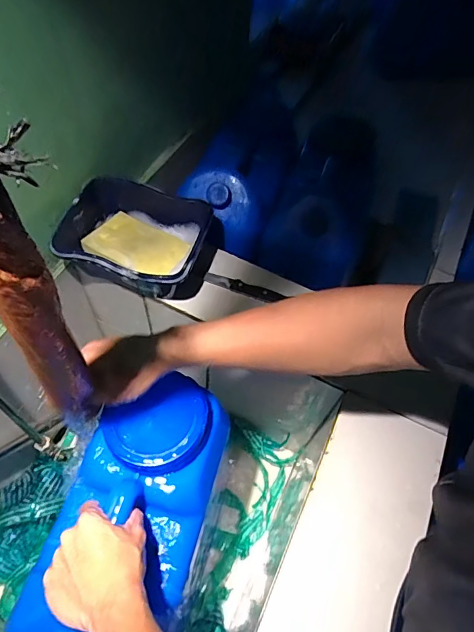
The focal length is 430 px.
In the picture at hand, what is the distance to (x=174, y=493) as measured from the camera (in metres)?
0.50

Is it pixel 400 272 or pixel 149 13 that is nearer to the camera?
pixel 149 13

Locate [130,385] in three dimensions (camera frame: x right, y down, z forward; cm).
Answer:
(-10.9, 7.2, 43.9)

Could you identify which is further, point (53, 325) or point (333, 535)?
point (333, 535)

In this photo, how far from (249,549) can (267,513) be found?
0.07 m

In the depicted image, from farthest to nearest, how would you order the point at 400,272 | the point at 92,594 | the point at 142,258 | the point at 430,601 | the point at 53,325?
the point at 400,272, the point at 142,258, the point at 92,594, the point at 430,601, the point at 53,325

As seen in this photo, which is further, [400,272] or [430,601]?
[400,272]

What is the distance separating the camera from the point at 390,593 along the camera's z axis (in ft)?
1.54

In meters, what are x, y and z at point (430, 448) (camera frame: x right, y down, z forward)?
(0.253, 0.173, 0.558)

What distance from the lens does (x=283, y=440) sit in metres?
0.89

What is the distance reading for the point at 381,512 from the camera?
1.699 feet

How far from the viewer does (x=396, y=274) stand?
3.290 ft

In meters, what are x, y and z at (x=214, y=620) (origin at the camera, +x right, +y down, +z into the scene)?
(-0.038, 0.509, 0.714)

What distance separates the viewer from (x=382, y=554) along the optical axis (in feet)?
1.61

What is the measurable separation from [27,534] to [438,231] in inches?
42.75

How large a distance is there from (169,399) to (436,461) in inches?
13.85

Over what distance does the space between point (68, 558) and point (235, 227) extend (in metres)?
0.53

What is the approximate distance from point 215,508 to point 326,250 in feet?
1.74

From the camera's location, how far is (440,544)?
1.146 feet

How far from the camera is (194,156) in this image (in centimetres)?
91.2

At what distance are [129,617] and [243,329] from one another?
0.26 m

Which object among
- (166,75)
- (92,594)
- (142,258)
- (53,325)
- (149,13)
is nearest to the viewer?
(53,325)

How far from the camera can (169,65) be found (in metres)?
0.79
